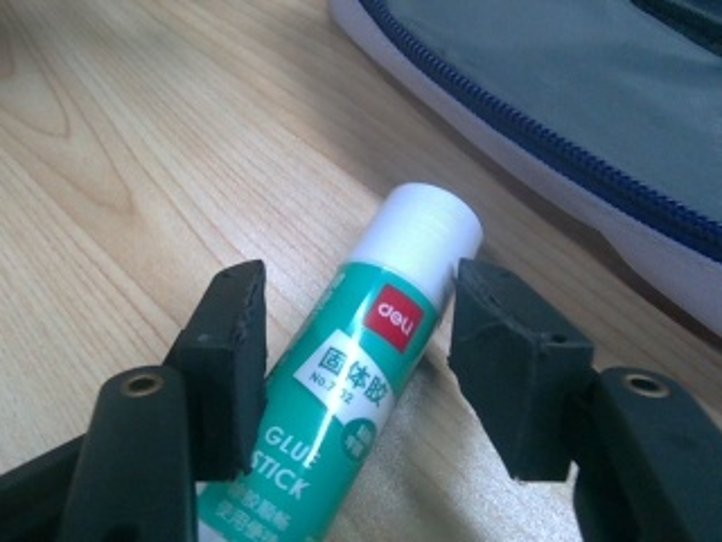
### The surface at (587,484) vs the surface at (427,66), which is nearer the lens?
The nearer one is the surface at (587,484).

### So how far away from us is the surface at (393,170) in this picture?
It's 149 millimeters away.

### Under 180 millimeters from the camera, the surface at (531,319)? Yes or no?
yes

### For this image, determine the depth of the surface at (687,346).
127 millimeters or so.

### Who's closer to the camera, the surface at (427,321) or the surface at (335,177)?
The surface at (427,321) is closer.

### I need the actual distance from the surface at (427,66) to the surface at (335,177), not the on-screen one.
Around 41 millimeters, point to point.

### Distance, the surface at (531,319) to the surface at (427,321)?
Approximately 19 millimeters.

